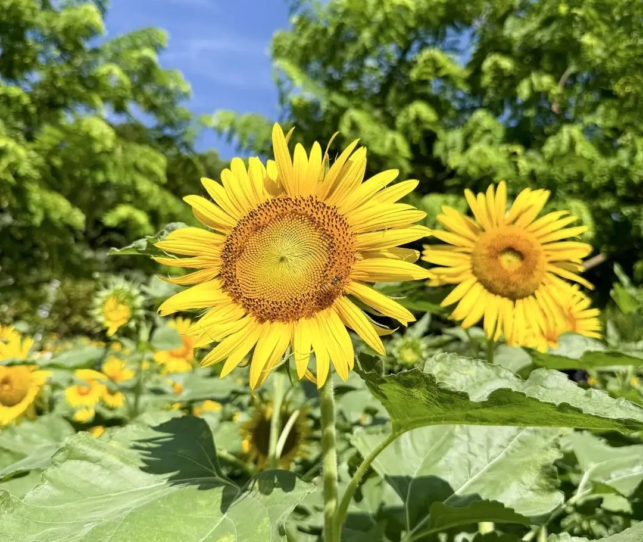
Of the green stem near (359, 476) and the large green leaf near (468, 473), nearest the camera position is the green stem.
For the spot at pixel (526, 253) versus the spot at pixel (236, 251), the deeper object is the spot at pixel (526, 253).
The 3D distance between the brown sunflower center near (287, 258) and the green stem near (359, 476) comes to 16.4 cm.
Looking through the camera, the spot at pixel (527, 209) is about 87.4 cm away.
The picture puts the brown sunflower center near (287, 258) at a depth of 66.2 cm.
Seen from the camera, the spot at pixel (199, 293) lies at a depth of 65.0 cm.
